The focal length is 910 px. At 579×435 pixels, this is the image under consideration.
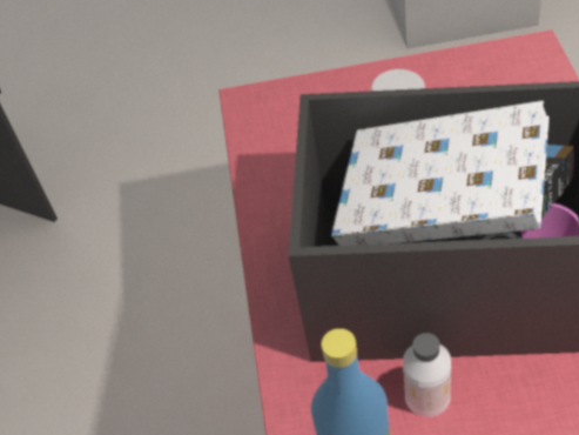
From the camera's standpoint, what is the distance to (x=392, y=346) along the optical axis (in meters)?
1.119

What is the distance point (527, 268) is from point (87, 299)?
1405mm

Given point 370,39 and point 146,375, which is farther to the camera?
point 370,39

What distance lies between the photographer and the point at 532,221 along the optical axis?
3.163 ft

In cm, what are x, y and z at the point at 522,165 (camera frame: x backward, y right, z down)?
(-100.1, 26.1, -5.9)

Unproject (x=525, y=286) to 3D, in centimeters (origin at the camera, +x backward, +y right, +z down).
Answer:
(-101.0, 26.7, 7.8)

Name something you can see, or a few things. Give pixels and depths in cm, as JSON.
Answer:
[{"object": "book", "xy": [445, 178], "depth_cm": 104.3}, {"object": "bottle", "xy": [352, 426], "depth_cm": 86.9}]

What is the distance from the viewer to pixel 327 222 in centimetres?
129.8

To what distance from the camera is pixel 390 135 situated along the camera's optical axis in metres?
1.130

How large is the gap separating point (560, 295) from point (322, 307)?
0.276 m

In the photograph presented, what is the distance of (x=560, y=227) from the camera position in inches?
45.50

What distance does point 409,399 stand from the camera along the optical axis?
1077mm

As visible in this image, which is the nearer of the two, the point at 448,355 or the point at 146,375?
the point at 448,355

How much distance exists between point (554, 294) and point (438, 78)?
0.554m

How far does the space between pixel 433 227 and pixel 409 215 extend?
3.5 cm

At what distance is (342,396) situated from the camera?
0.854 m

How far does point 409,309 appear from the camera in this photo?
41.60 inches
